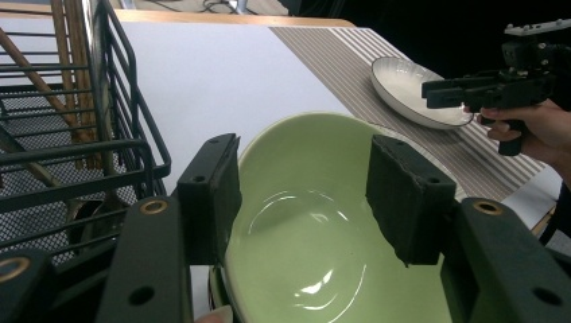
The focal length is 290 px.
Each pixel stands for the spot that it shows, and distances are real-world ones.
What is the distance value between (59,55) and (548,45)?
48.5 cm

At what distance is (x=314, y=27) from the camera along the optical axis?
597 mm

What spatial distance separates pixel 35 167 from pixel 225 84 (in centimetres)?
25.9

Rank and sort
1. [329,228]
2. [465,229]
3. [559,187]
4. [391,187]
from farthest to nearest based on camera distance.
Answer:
[559,187] > [329,228] > [391,187] > [465,229]

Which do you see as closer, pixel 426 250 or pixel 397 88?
pixel 426 250

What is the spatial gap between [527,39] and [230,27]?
41.5 cm

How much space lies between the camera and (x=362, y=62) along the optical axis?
551mm

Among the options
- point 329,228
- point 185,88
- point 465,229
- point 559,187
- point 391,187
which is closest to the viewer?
point 465,229

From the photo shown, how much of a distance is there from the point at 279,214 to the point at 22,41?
14.07 inches

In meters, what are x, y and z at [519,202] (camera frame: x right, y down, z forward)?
(0.320, 0.057, 0.392)

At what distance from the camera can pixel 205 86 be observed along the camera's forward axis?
0.360 metres

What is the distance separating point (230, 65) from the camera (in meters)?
0.410

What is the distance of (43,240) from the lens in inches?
7.56

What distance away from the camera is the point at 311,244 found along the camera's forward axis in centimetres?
18.4

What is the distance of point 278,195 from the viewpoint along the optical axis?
0.598ft

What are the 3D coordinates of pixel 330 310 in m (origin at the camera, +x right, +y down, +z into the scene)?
(0.026, 0.085, 0.164)

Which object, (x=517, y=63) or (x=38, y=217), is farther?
(x=517, y=63)

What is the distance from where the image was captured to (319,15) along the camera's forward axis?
1832 mm

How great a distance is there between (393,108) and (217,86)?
25.9cm

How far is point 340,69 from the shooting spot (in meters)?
0.501

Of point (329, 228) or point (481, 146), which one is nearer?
point (329, 228)

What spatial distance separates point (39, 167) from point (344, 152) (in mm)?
161

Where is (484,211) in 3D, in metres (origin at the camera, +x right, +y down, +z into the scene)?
(0.048, 0.012, 0.069)
